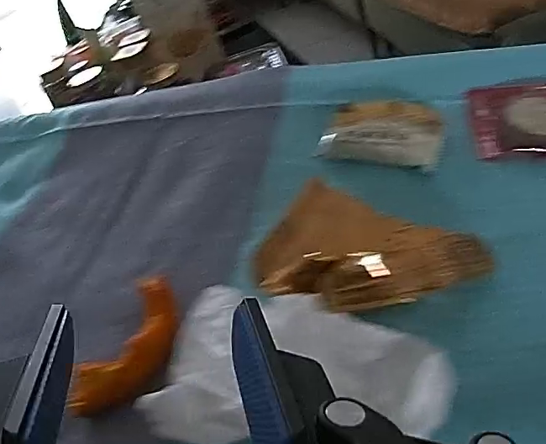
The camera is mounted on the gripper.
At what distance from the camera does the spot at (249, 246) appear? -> 0.246 metres
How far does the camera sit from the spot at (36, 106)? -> 2.320 metres
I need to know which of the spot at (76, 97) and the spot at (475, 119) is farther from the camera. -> the spot at (76, 97)
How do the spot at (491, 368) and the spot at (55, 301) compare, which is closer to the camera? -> the spot at (491, 368)
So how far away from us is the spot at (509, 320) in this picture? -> 0.185 metres
